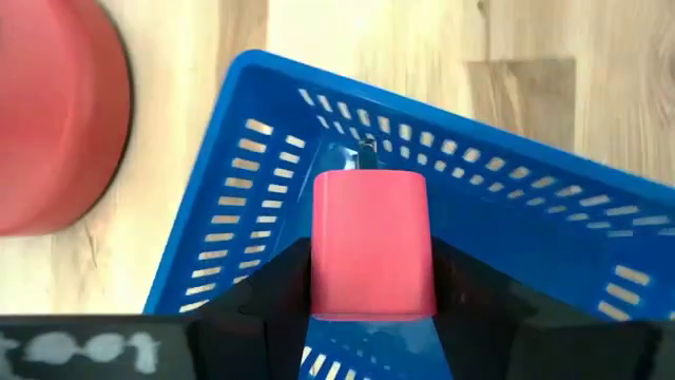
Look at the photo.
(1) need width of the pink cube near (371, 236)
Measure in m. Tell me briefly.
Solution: Edge to edge, the pink cube near (371, 236) spans 0.031 metres.
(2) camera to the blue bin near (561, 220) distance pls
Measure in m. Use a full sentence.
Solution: In camera coordinates, the blue bin near (561, 220) has a depth of 0.122 metres.
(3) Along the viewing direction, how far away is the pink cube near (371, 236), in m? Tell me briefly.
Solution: The pink cube near (371, 236) sits 0.089 metres from the camera.
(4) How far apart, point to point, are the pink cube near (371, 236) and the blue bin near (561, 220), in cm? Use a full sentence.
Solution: The blue bin near (561, 220) lies at a distance from the pink cube near (371, 236) of about 7.9 centimetres.
